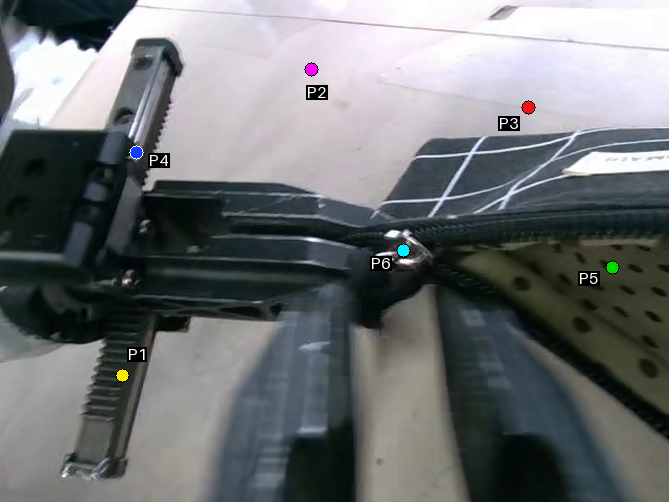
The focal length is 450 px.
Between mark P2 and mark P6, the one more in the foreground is mark P6.
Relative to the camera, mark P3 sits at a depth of 19 cm.
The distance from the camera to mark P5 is 8 cm.
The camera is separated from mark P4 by 12 cm.
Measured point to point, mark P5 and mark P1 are 12 cm apart.
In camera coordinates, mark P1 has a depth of 12 cm.
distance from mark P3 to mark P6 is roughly 14 cm
